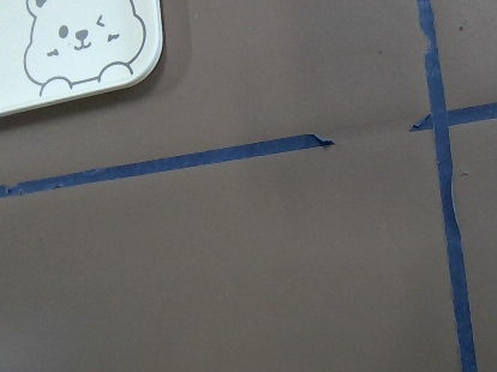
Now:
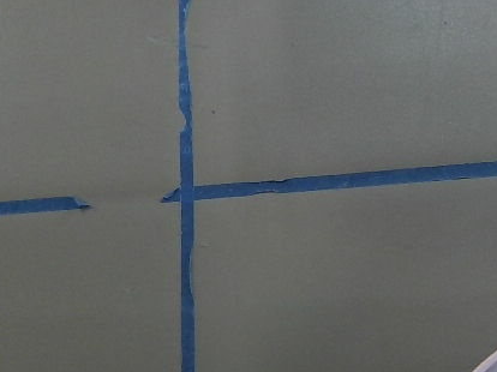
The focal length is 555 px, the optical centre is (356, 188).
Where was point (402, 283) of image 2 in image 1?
out of view
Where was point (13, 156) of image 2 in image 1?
[244, 98]
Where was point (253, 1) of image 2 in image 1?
out of view
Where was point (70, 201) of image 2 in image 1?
[310, 138]
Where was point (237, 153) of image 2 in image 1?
[493, 70]
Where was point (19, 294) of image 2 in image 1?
[266, 239]
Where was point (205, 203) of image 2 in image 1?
[462, 128]
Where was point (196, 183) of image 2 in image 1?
[449, 107]
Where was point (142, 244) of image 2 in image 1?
[394, 177]
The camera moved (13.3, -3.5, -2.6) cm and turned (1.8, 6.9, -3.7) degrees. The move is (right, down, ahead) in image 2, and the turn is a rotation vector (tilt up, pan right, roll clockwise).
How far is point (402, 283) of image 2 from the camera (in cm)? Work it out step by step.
In image 1: out of view, so can't triangulate
Depth by eye ≈ 36.7 cm
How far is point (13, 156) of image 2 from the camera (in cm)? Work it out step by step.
In image 1: (244, 98)
Lens distortion: small
Without the rotation = (244, 98) rotated by (-1.8, -6.9, 3.7) degrees = (179, 104)
Parallax in x = 179 - 13 = 166 px
Pixels from centre = 179 - 356 = -177 px
Depth = (focal length * move right - pixels from centre * move ahead) / parallax = (555 * 13.3 - (-177) * (-2.6)) / 166 = (7381.5 - 460.2) / 166 = 6921.3 / 166 = 41.7 cm
